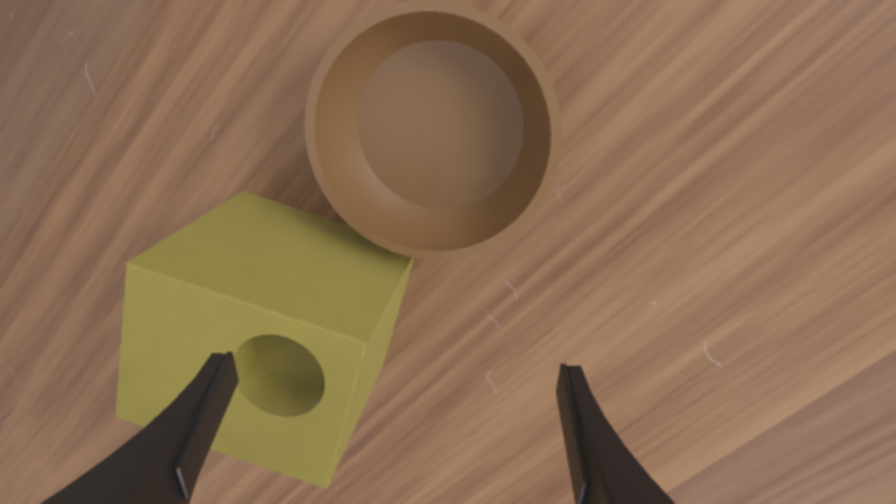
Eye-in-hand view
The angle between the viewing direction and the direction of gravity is 24°.
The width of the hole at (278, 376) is 29 millimetres.
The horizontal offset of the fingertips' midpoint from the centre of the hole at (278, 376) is 55 millimetres.
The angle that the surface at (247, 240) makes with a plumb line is 0°.
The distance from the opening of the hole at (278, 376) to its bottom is 14 millimetres.
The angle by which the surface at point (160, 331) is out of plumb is 90°.
